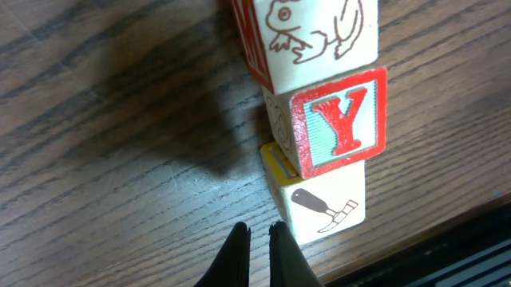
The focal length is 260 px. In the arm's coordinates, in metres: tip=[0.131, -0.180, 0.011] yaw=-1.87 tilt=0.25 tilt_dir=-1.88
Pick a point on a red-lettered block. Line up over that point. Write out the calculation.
Red-lettered block: at (327, 115)
Going straight down, the gripper lands at: (241, 195)
Offset right in the image ≈ 0.020 m
Offset up in the image ≈ 0.047 m
Image right, in the arm's axes = (cos(yaw), sin(yaw)) = (cos(-1.87), sin(-1.87)) = (-0.295, -0.956)
Image up, in the arm's axes = (-sin(yaw), cos(yaw)) = (0.956, -0.295)
Move = offset right * image right + offset up * image up = 0.020 * (-0.295, -0.956) + 0.047 * (0.956, -0.295) = (0.039, -0.033) m
Goal = tip + move = (0.131, -0.180) + (0.039, -0.033) = (0.170, -0.213) m
Distance to move = sqrt(0.039^2 + (-0.033)^2) = 0.051 m
Lined up before the move (within 0.02 m)? 0.051 >= 0.02, so no
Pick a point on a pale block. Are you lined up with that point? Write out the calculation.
Pale block: at (309, 38)
Going straight down, the gripper lands at: (241, 195)
Offset right in the image ≈ 0.012 m
Offset up in the image ≈ 0.067 m
Image right, in the arm's axes = (cos(yaw), sin(yaw)) = (cos(-1.87), sin(-1.87)) = (-0.295, -0.956)
Image up, in the arm's axes = (-sin(yaw), cos(yaw)) = (0.956, -0.295)
Move = offset right * image right + offset up * image up = 0.012 * (-0.295, -0.956) + 0.067 * (0.956, -0.295) = (0.061, -0.031) m
Goal = tip + move = (0.131, -0.180) + (0.061, -0.031) = (0.192, -0.211) m
Distance to move = sqrt(0.061^2 + (-0.031)^2) = 0.068 m
Lined up (within 0.02 m)? 0.068 >= 0.02, so no
